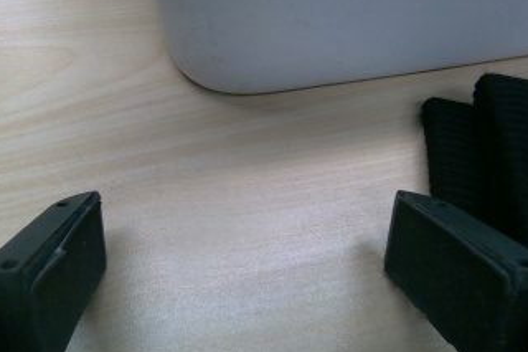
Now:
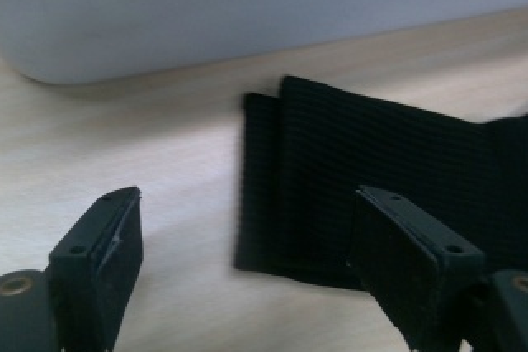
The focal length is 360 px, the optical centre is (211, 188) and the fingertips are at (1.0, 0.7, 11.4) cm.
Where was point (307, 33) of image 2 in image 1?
[506, 43]
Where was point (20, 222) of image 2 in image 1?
[192, 236]
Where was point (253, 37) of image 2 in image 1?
[449, 41]
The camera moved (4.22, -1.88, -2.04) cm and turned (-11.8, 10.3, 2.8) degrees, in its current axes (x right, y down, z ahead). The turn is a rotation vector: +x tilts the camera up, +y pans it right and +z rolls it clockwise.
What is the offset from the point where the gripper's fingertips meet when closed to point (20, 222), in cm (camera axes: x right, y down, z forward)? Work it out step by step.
In image 1: (192, 236)
Lens distortion: small
Corrected for the turn = (192, 236) rotated by (11.8, -10.3, -2.8) degrees = (127, 164)
Shift in x = 127 − 20 = 107 px
Pixels from centre = 127 − 211 = -84 px
Depth = (focal length × move right − pixels from centre × move ahead) / shift = (360 × 4.22 − (-84) × (-2.04)) / 107 = (1519.2 − 171.36) / 107 = 1347.84 / 107 = 12.6 cm
Right of the camera = (x − centre x) × depth / focal length = (20 − 211) × 12.6 / 360 = -6.7 cm
Down from the camera = (y − centre y) × depth / focal length = (222 − 188) × 12.6 / 360 = 1.2 cm
From the fingertips = (right, down, depth) − fingertips = (-6.7, 1.2, 12.6) − (1.0, 0.7, 11.4) = (-7.7, 0.5, 1.2) cm
Between the fingers? no
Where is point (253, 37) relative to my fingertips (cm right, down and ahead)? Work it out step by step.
In image 1: (449, 41)
Lens distortion: small
Corrected for the turn = (449, 41) rotated by (11.8, -10.3, -2.8) degrees = (376, -45)
Shift in x = 376 − 253 = 123 px
Pixels from centre = 376 − 211 = 165 px
Depth = (focal length × move right − pixels from centre × move ahead) / shift = (360 × 4.22 − 165 × (-2.04)) / 123 = (1519.2 − (-336.6)) / 123 = 1855.8 / 123 = 15.1 cm
Right of the camera = (x − centre x) × depth / focal length = (253 − 211) × 15.1 / 360 = 1.8 cm
Down from the camera = (y − centre y) × depth / focal length = (37 − 188) × 15.1 / 360 = -6.3 cm
From the fingertips = (right, down, depth) − fingertips = (1.8, -6.3, 15.1) − (1.0, 0.7, 11.4) = (0.8, -7.0, 3.7) cm
Between the fingers? no
